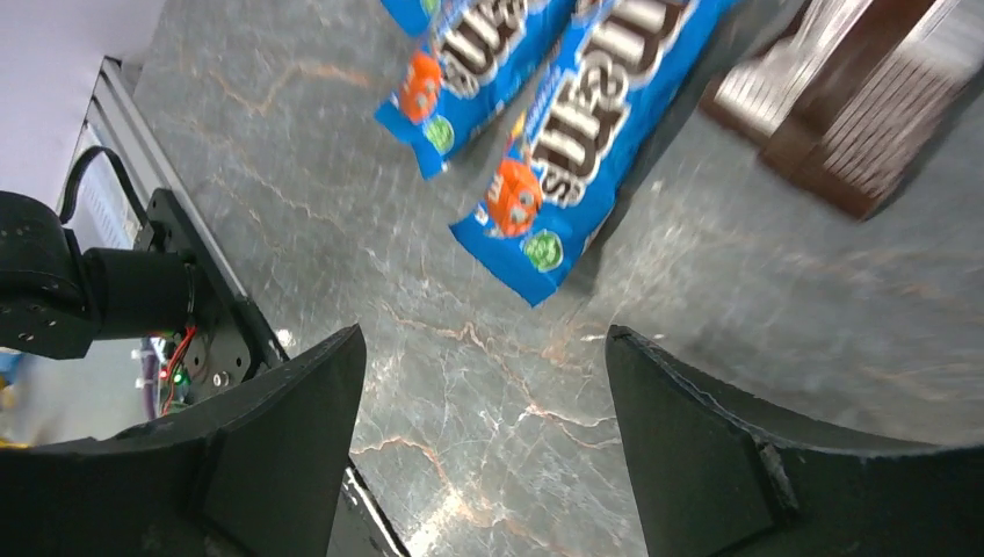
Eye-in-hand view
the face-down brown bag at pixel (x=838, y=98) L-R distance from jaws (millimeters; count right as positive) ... 100
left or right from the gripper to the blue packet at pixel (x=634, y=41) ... right
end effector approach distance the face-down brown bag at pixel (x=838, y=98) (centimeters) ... 4.8
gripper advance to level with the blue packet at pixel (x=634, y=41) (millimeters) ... 86
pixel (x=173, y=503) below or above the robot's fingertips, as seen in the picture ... below
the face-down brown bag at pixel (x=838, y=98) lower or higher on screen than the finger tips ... higher
